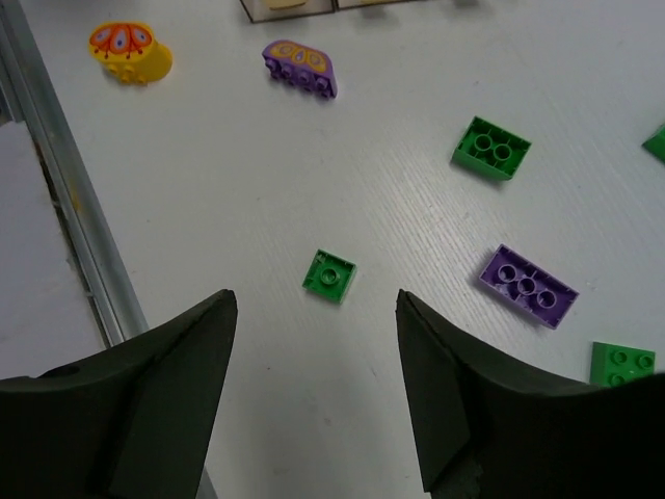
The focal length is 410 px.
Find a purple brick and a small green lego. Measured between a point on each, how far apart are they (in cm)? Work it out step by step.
Purple brick: pixel (521, 281), depth: about 29.6 cm
Small green lego: pixel (328, 278), depth: about 31.6 cm
Difference in the image plane: about 14.1 cm
Depth difference = 31.6 - 29.6 = 2.0 cm
Straight-line distance = sqrt(difference in the image plane^2 + depth difference^2) = sqrt(14.1^2 + 2.0^2) = 14.2 cm
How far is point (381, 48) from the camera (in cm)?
35.2
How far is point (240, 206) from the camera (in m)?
0.350
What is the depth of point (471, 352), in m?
0.090
